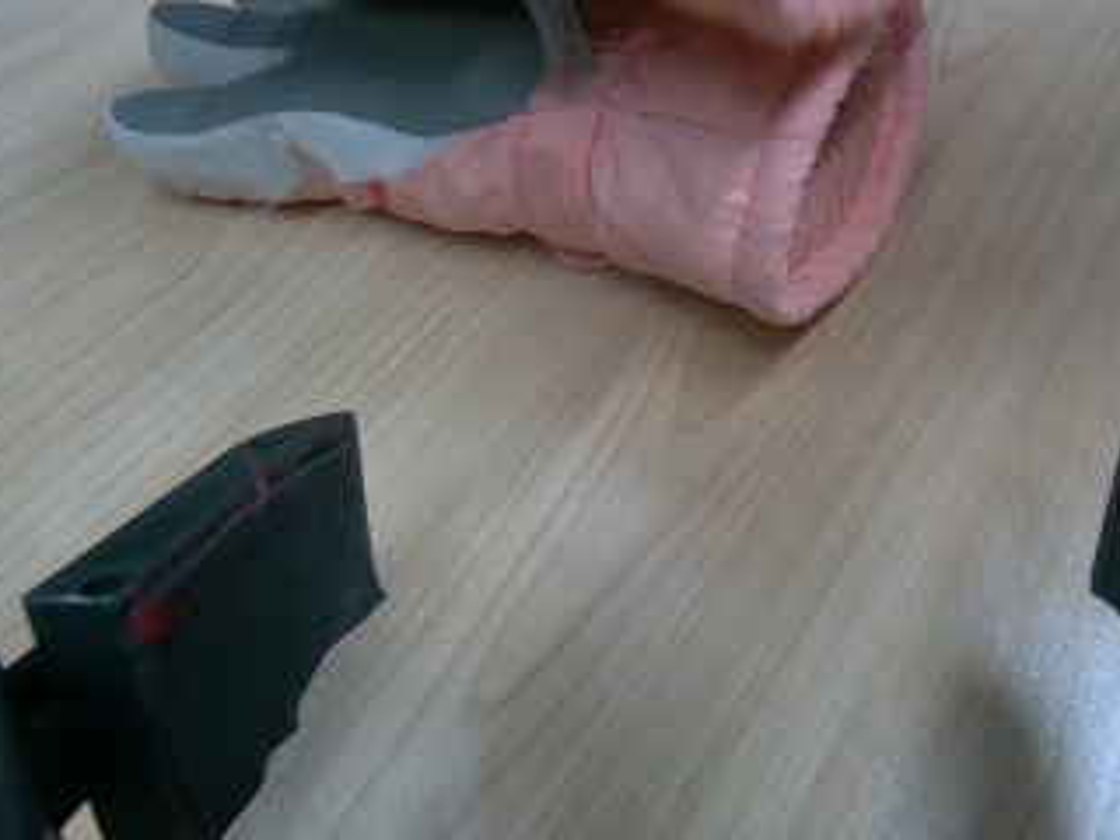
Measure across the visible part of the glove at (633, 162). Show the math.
Actual size ≈ 18.3 cm
Endpoints: (134, 162), (908, 162)
Size in pixels = 908 - 134 = 774 px
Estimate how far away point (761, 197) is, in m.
0.127
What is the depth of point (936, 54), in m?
0.201
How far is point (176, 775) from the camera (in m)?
0.056
